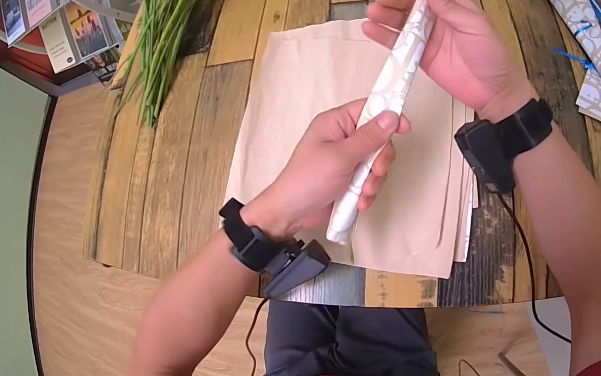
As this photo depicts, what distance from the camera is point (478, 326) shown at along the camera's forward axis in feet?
2.92

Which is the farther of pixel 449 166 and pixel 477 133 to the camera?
pixel 449 166

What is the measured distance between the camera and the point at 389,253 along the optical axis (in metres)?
0.34

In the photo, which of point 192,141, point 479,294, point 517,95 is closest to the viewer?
point 517,95

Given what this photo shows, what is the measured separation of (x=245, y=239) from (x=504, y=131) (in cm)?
24.4

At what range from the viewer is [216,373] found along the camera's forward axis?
1122 mm

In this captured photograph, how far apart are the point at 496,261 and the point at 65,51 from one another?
1326 mm

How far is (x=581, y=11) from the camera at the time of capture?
27.6cm

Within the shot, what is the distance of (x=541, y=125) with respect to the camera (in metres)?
0.22

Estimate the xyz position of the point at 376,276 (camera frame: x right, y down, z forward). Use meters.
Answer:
(0.081, 0.099, 0.345)

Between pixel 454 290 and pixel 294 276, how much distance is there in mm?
172

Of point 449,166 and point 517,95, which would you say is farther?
point 449,166

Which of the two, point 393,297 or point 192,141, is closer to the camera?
point 393,297

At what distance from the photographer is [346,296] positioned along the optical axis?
13.88 inches

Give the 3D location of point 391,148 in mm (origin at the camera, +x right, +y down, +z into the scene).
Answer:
(76, -32, 266)

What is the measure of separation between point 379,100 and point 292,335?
49.7 cm

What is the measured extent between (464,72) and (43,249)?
2289 millimetres

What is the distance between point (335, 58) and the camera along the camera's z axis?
40.0cm

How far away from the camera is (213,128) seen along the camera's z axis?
0.45 metres

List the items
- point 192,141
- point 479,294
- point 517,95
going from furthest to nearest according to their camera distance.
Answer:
point 192,141, point 479,294, point 517,95

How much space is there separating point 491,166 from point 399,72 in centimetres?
11.3

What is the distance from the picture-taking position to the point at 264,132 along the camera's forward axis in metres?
0.41

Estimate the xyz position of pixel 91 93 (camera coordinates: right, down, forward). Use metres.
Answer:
(-1.301, -0.533, 1.652)
